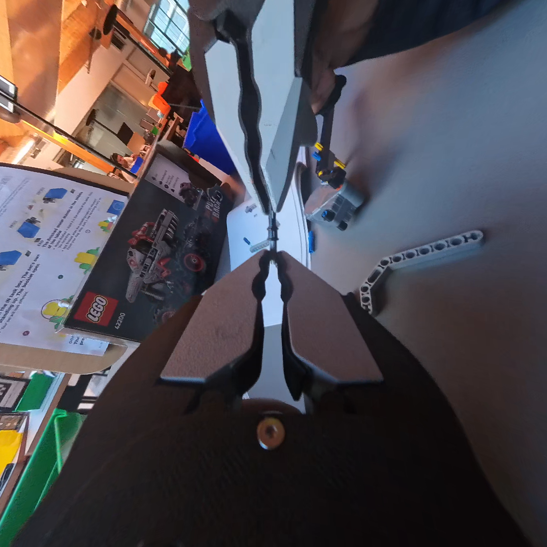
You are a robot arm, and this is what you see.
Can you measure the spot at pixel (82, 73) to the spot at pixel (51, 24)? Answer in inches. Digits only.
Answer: 66.7
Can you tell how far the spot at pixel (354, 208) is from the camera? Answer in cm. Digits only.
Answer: 19.3
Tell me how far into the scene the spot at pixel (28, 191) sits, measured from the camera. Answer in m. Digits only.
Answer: 0.393
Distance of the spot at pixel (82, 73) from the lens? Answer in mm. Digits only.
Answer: 4845
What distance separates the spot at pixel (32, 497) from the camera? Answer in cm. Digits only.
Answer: 26.2
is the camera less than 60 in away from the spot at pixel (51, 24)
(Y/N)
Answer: N
